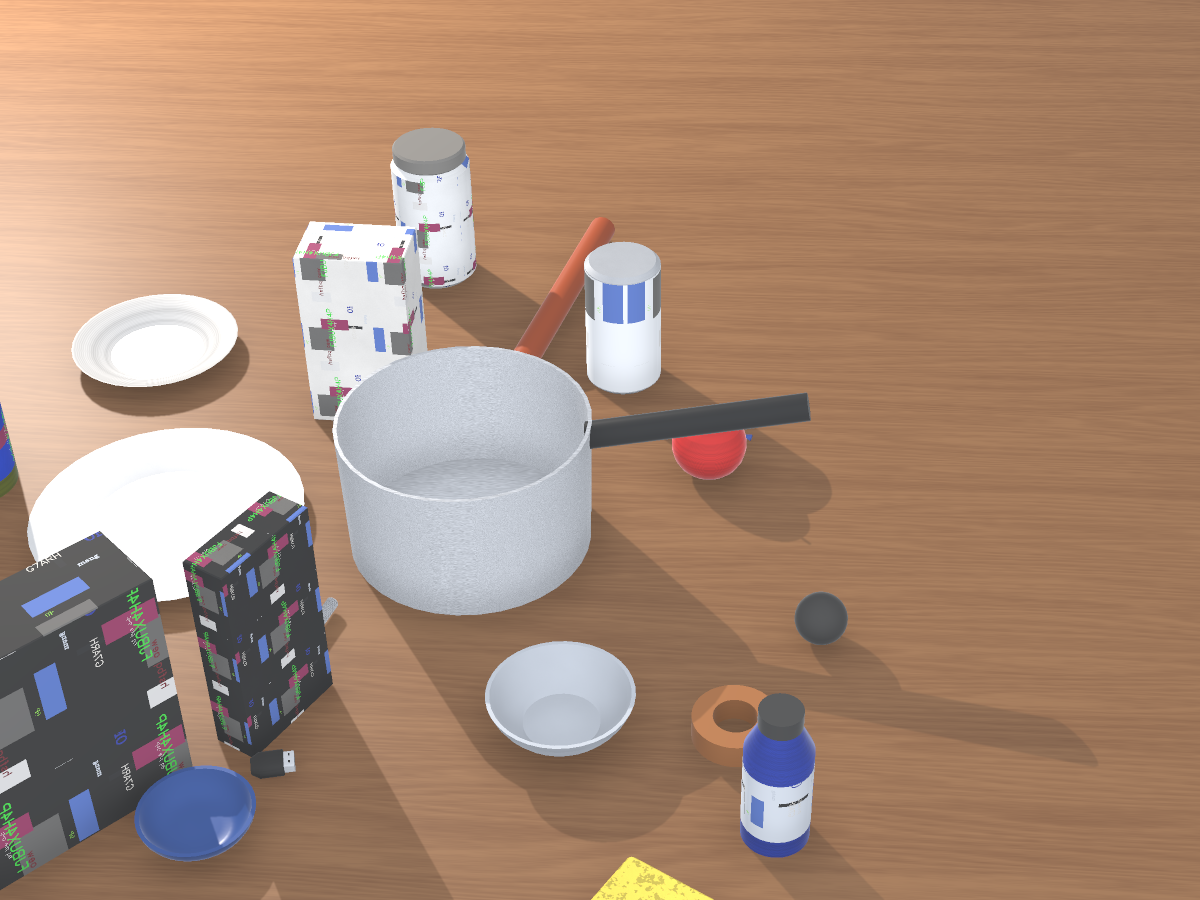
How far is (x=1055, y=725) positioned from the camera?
1.37m

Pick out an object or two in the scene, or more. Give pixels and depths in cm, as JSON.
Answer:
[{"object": "plate", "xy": [160, 497], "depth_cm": 158.8}]

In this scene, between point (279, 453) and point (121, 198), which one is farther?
point (121, 198)

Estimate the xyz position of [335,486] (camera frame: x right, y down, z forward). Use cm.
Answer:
(-22.1, 3.0, 160.2)

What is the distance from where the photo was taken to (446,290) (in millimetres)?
1835

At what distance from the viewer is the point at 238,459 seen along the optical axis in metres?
1.61

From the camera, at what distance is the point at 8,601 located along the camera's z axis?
1.22m

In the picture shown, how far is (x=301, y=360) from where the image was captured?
1747mm

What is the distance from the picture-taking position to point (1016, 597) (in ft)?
4.85

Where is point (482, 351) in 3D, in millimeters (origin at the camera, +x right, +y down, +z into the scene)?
(-95, -80, 1557)

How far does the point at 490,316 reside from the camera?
1799 millimetres

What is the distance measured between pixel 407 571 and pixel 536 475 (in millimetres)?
186

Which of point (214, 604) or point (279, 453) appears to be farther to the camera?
point (279, 453)

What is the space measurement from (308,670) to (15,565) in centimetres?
30.3

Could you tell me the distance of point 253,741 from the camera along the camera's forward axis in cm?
135.0

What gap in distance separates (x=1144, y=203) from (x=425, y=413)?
2.660ft

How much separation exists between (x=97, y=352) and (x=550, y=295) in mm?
417

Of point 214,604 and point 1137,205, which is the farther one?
point 1137,205
